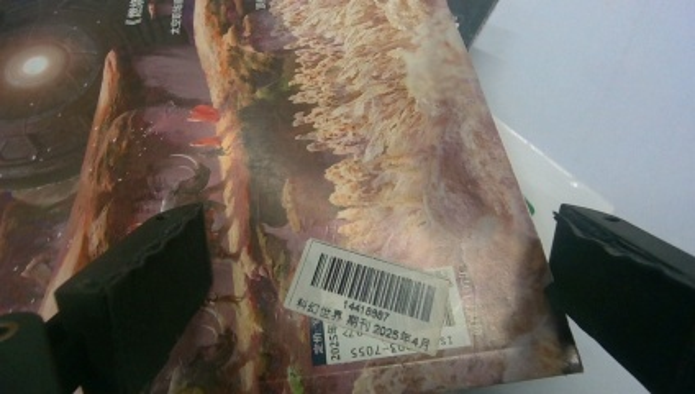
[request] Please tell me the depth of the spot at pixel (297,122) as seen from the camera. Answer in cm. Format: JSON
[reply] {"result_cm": 11.5}
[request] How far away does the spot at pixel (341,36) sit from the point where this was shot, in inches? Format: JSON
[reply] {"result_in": 5.4}
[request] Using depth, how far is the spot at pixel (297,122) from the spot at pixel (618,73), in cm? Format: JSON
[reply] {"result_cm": 15.6}
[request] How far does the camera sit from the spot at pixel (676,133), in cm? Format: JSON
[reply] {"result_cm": 15.0}
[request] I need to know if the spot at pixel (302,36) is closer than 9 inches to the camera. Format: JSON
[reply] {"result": true}
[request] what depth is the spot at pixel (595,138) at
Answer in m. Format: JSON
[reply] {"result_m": 0.150}
